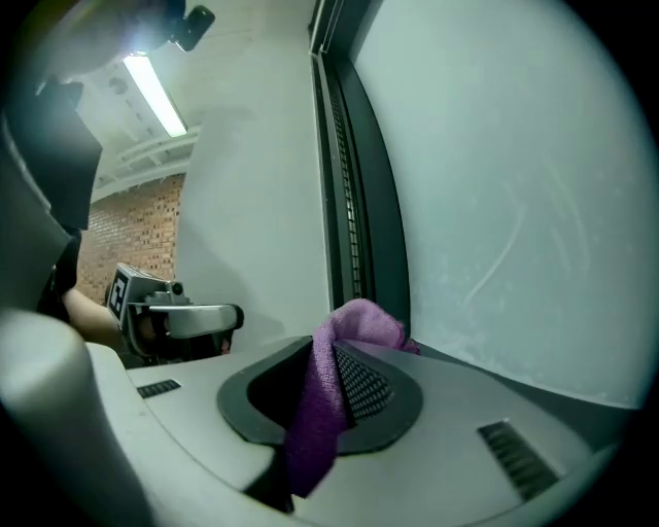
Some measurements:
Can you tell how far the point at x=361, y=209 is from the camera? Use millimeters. 195 mm
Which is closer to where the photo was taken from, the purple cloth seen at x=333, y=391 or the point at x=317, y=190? The purple cloth seen at x=333, y=391
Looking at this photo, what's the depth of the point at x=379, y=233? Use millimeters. 196 mm
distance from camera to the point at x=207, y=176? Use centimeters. 26.7 cm
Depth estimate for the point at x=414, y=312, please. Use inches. 7.6 in
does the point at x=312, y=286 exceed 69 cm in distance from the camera No
